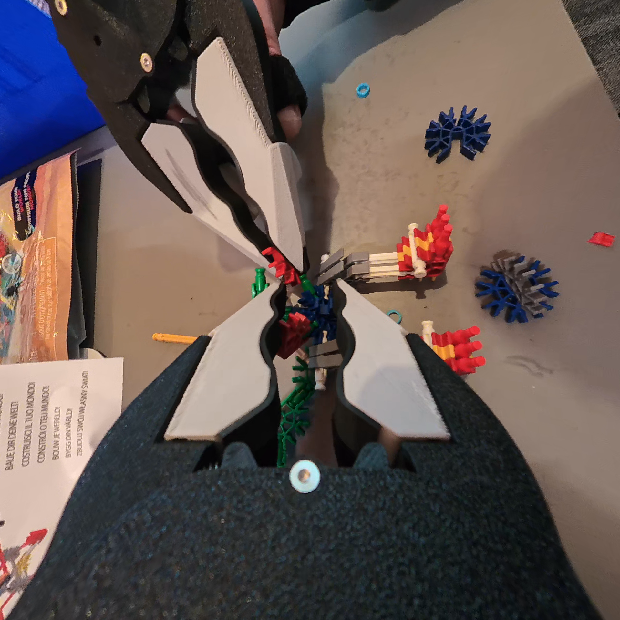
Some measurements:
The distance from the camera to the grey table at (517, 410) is 0.143 metres.
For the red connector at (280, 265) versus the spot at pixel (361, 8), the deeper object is the spot at pixel (361, 8).
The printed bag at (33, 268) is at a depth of 0.223 metres.
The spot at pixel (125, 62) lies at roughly 0.112 metres from the camera.
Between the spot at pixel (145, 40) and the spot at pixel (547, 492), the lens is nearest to the spot at pixel (145, 40).
